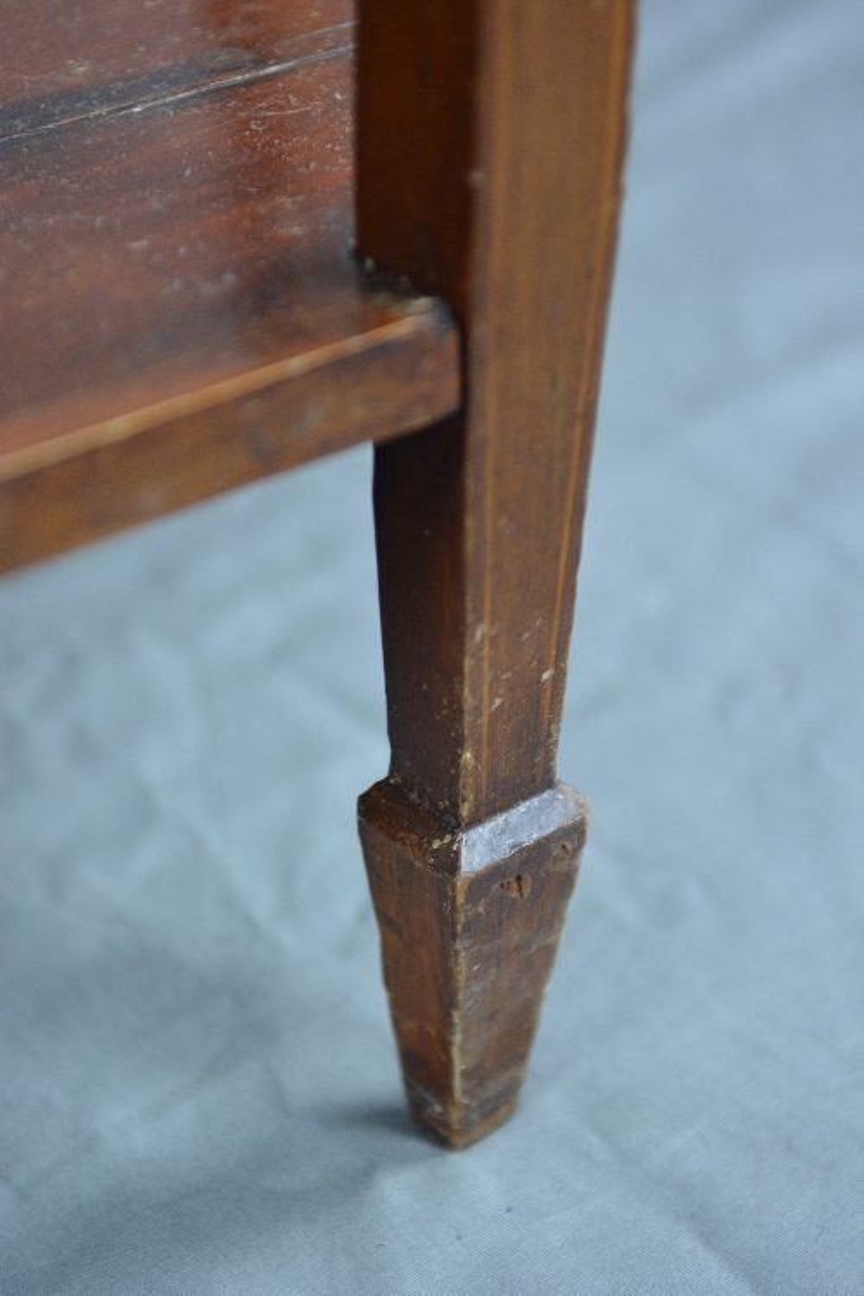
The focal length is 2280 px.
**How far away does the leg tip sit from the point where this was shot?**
Looking through the camera, the leg tip is about 0.533 metres away.

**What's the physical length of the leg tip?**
The estimate for the length of the leg tip is 0.023 metres.

